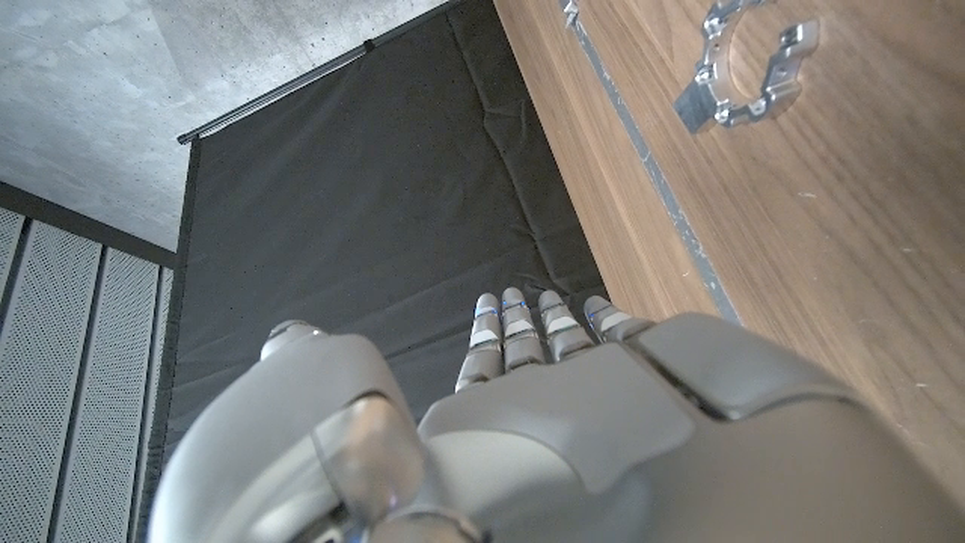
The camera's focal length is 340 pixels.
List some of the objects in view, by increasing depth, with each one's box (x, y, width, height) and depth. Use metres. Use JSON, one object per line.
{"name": "silver metal bracket", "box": [674, 0, 145, 133], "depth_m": 0.182}
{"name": "black fabric screen", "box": [152, 0, 451, 469], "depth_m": 0.688}

